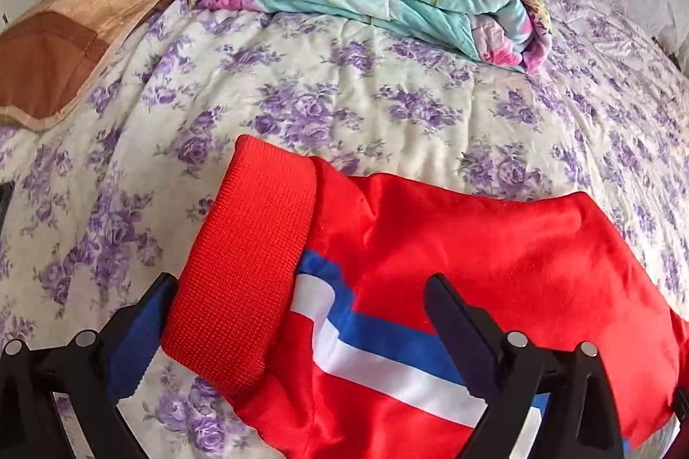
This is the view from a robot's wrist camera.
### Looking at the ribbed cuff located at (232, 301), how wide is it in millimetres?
Roughly 41 mm.

